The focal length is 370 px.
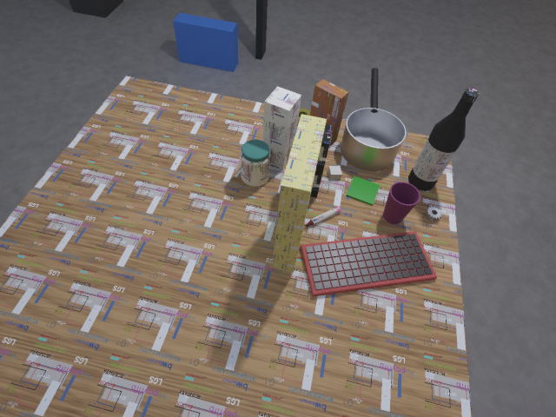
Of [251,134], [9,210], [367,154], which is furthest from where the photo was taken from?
[9,210]

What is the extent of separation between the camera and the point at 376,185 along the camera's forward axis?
1032 mm

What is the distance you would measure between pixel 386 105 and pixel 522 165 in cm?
84.6

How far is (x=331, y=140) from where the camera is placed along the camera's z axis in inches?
43.18

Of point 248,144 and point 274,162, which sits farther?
point 274,162

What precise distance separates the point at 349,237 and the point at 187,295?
1.363 ft

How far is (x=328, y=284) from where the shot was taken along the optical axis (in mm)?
831

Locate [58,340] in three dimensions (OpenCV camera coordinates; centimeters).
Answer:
(-44.0, 26.4, 74.0)

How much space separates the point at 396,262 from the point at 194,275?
0.474 meters

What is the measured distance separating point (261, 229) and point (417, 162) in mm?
461

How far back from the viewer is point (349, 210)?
0.980 metres

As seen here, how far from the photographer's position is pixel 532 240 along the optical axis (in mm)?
1781

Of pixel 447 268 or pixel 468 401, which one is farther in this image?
pixel 447 268

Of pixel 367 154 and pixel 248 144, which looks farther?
pixel 367 154

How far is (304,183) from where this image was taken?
2.068 feet

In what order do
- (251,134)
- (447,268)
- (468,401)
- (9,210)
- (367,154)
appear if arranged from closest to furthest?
(468,401) < (447,268) < (367,154) < (251,134) < (9,210)

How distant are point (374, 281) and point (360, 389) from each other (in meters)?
0.232

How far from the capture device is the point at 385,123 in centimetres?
111.5

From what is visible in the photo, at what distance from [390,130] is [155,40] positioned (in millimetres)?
2146

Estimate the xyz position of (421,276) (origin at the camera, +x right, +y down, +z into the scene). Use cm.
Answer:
(33.5, 15.9, 86.1)

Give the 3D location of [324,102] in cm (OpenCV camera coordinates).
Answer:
(12.8, -29.4, 102.0)

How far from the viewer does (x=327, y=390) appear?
0.716m

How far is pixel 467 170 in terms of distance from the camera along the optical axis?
6.675 feet
